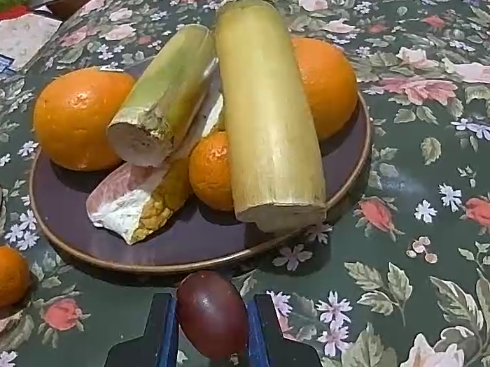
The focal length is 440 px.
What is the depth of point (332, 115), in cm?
20.4
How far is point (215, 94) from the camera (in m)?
0.241
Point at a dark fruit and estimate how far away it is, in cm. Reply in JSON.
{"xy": [210, 307], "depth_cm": 11.3}
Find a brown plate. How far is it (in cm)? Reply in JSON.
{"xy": [202, 237], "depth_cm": 19.8}
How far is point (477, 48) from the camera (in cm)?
31.6
